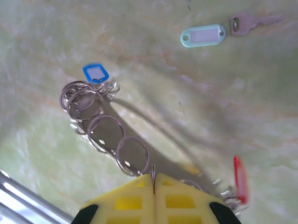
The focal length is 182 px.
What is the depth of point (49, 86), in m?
0.256
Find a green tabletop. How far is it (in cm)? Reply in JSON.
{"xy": [223, 93], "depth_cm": 21.1}
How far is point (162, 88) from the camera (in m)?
0.225
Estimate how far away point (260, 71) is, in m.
0.201
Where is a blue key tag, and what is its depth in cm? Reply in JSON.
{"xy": [95, 72], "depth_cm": 23.8}
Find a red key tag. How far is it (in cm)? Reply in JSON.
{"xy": [239, 179], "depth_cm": 21.9}
